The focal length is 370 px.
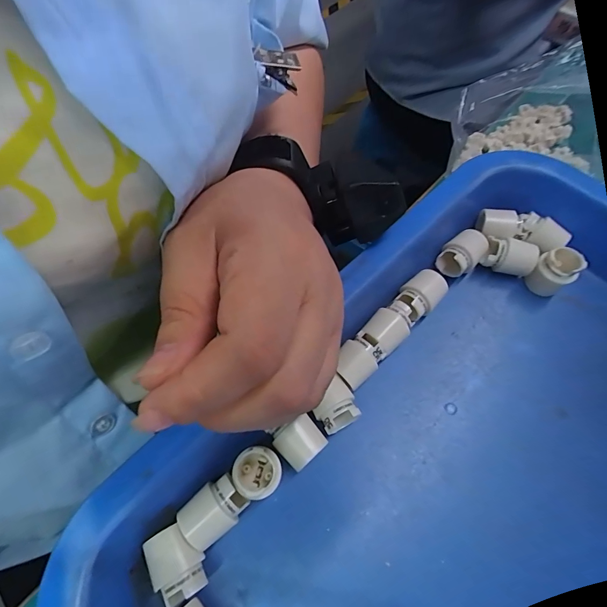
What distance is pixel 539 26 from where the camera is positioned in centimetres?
47.7

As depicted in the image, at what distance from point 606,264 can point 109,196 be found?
0.25 meters

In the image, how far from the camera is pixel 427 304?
7.87 inches

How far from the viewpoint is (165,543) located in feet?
0.51

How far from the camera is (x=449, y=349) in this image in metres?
0.21

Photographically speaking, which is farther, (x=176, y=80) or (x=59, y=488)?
(x=59, y=488)

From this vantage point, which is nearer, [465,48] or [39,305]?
[39,305]

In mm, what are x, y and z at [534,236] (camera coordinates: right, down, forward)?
(143, -41, 226)

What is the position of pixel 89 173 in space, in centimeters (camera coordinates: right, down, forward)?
(-6.6, -4.0, 11.2)

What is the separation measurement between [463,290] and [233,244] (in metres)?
0.16

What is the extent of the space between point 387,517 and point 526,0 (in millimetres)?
641

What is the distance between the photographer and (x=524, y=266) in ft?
0.74

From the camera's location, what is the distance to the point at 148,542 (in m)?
0.15

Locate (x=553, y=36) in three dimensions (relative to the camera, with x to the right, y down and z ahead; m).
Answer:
(0.231, -0.246, 0.337)

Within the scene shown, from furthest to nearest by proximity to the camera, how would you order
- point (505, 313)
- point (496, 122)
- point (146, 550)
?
point (496, 122) > point (505, 313) > point (146, 550)

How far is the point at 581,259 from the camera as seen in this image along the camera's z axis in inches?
8.42

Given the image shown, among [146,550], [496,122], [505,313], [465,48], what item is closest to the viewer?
[146,550]

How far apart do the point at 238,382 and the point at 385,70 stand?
63.7cm

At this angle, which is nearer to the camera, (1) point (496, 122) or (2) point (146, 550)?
(2) point (146, 550)

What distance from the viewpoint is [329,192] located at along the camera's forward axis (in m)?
0.19

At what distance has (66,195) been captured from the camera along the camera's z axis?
111 millimetres

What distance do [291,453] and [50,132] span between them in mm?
151

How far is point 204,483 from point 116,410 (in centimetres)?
6.1
